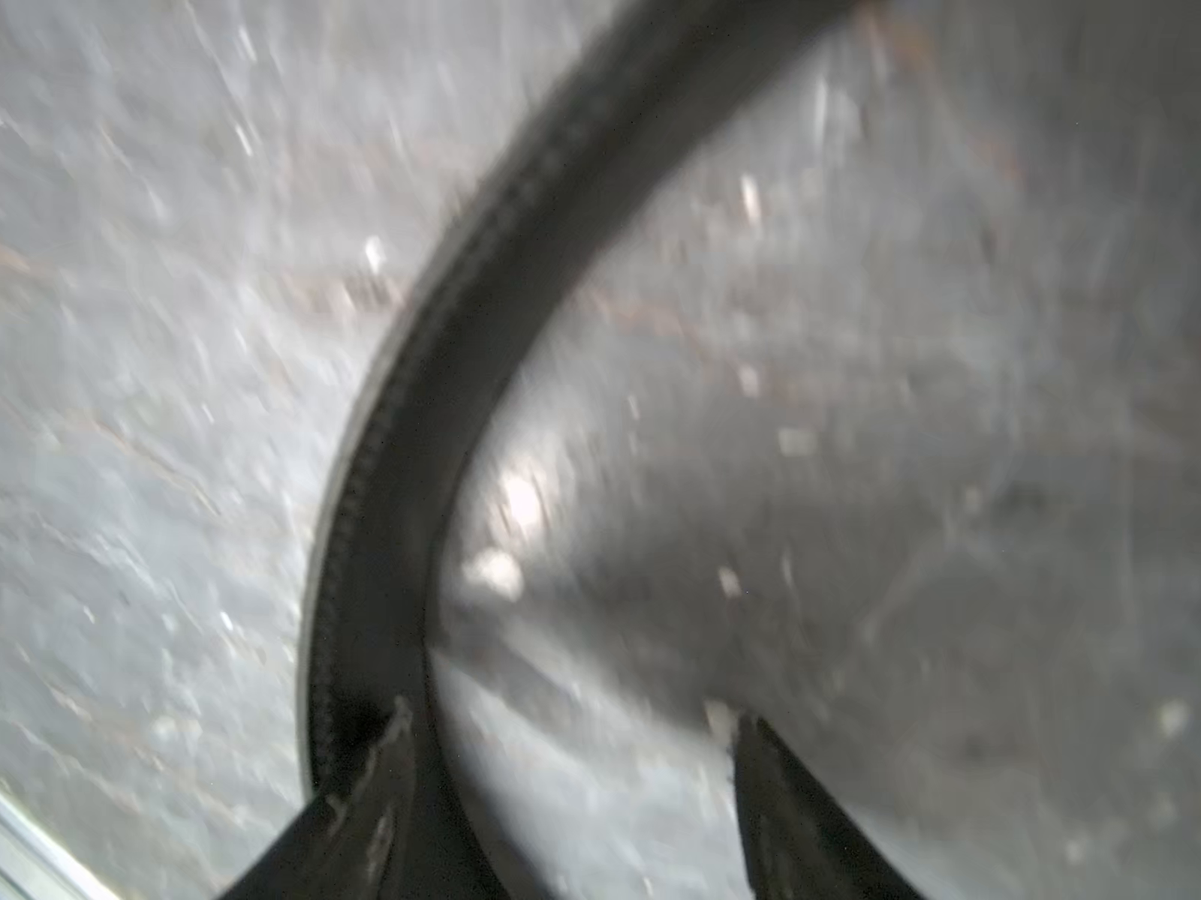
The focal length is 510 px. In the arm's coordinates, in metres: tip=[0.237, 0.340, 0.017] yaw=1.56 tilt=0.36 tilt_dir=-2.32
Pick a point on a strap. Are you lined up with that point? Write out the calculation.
Strap: at (430, 406)
Where the gripper would land: (599, 709)
Gap right in the image ~ -0.032 m
Gap up in the image ~ 0.057 m
Image right, in the arm's axes = (cos(yaw), sin(yaw)) = (cos(1.56), sin(1.56)) = (0.011, 1.000)
Image up, in the arm's axes = (-sin(yaw), cos(yaw)) = (-1.000, 0.011)
Move = gap right * image right + gap up * image up = -0.032 * (0.011, 1.000) + 0.057 * (-1.000, 0.011) = (-0.057, -0.031) m
Goal = tip + move = (0.237, 0.340) + (-0.057, -0.031) = (0.180, 0.309) m
Distance to move = sqrt((-0.057)**2 + (-0.031)**2) = 0.065 m
Lined up (within 0.02 m)? 0.065 >= 0.02, so no
